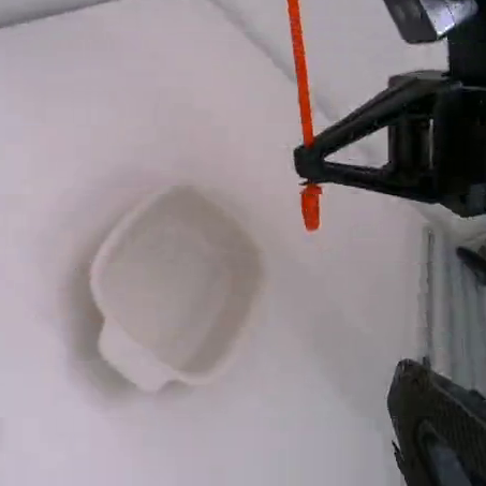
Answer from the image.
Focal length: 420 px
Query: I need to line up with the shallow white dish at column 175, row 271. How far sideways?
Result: 0.4 in left
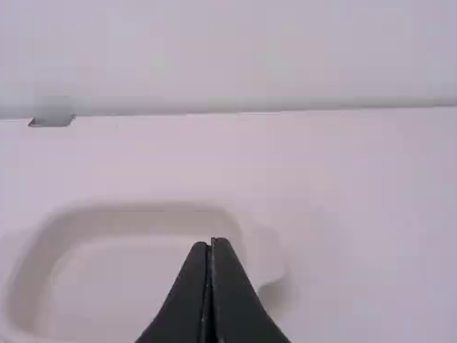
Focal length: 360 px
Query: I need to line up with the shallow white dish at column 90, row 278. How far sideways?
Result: 4.2 in left
